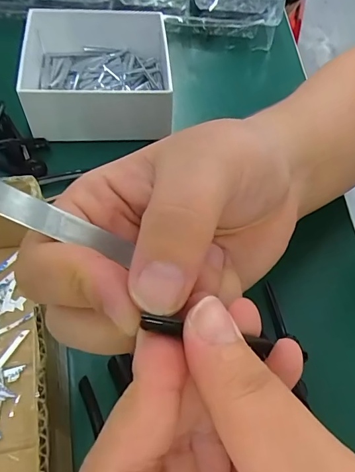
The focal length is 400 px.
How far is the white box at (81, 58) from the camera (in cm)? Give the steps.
Opposite edges: (17, 76), (171, 76)
Real size ≈ 11.8 cm
Apparent size = 171 − 17 = 154 px
Distance = focal length × real size / apparent size = 400 × 11.8 / 154 = 30.6 cm
